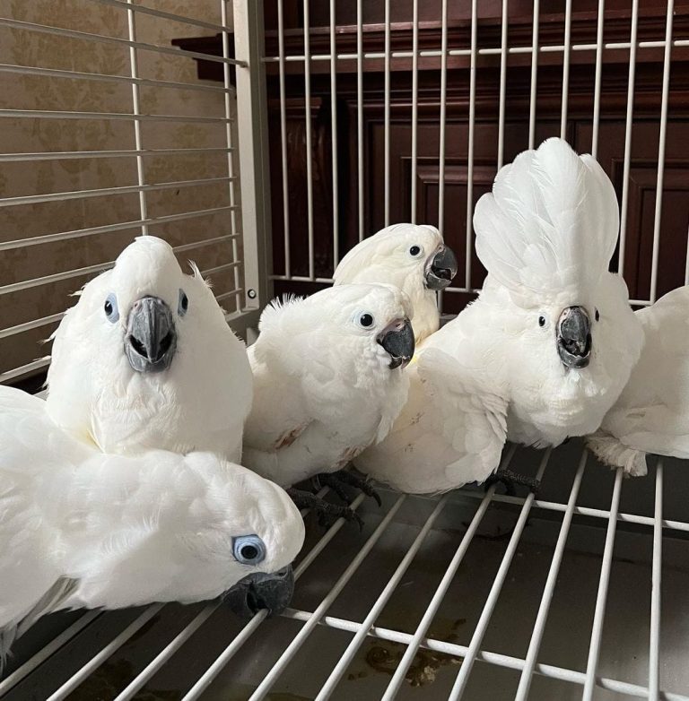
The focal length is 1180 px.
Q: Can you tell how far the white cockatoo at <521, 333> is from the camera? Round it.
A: 76 centimetres.
